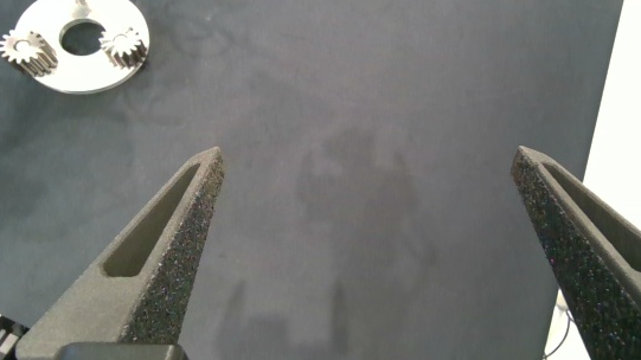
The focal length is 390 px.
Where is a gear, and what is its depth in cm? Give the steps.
Location: (27, 52)
Edge pixels: (15, 67), (41, 38)
Size in pixels = √((41 - 15)² + (67 - 38)²) = 39 px
Physical size ≈ 4.1 cm
Distance from the camera = focal length × physical size / size in pixels = 390 × 4.1 / 39 = 41.0 cm
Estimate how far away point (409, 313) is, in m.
0.419
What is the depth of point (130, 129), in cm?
42.6
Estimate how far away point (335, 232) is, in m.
0.431
